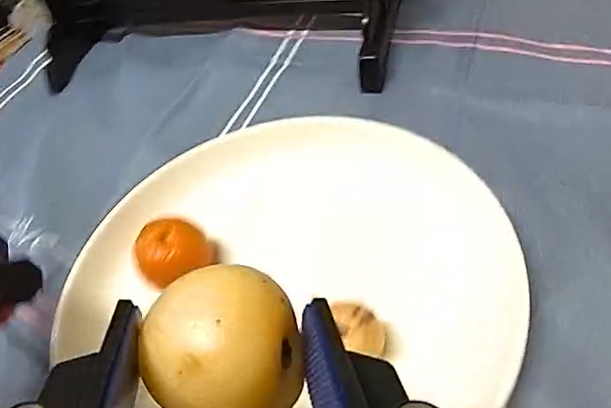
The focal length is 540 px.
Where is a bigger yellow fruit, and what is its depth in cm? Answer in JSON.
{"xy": [220, 340], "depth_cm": 10.2}
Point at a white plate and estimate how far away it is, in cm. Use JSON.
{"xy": [347, 208], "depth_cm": 32.1}
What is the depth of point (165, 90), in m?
0.479
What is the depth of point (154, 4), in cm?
52.9
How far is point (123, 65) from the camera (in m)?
0.535
